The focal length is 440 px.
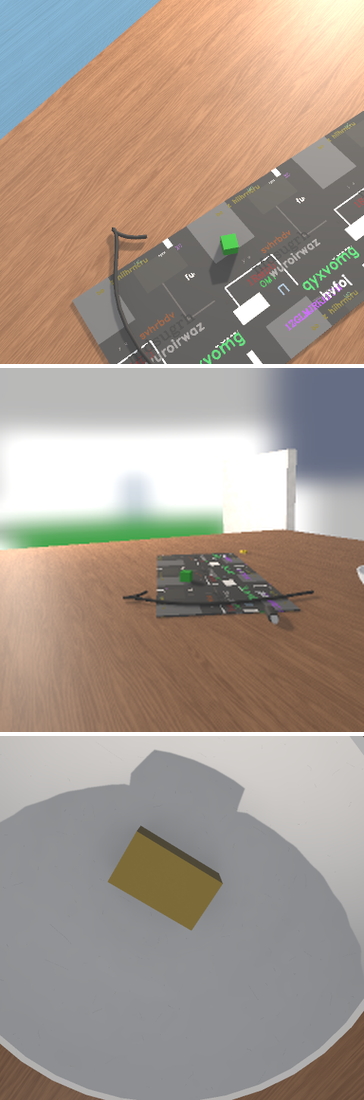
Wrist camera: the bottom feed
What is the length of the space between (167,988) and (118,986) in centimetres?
2.3

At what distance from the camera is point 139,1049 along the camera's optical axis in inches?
7.67

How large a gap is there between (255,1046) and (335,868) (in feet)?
0.266

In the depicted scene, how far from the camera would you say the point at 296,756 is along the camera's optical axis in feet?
0.518

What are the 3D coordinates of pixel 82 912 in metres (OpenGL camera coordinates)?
(-0.046, 0.003, -0.199)

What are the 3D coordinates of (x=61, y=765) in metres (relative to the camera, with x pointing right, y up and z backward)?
(-0.046, 0.058, -0.166)

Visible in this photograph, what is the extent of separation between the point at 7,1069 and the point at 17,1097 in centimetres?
1.9

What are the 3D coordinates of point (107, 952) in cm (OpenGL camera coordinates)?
(-3.5, -1.6, -20.5)

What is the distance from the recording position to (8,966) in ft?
0.594

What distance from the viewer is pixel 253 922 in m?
0.201

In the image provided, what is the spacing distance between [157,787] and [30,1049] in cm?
11.9

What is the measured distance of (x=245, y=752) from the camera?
16.6 cm

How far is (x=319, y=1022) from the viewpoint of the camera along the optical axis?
0.176 meters

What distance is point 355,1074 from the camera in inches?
9.17

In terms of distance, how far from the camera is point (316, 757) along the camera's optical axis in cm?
15.3

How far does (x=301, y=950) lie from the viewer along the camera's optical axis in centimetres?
19.0
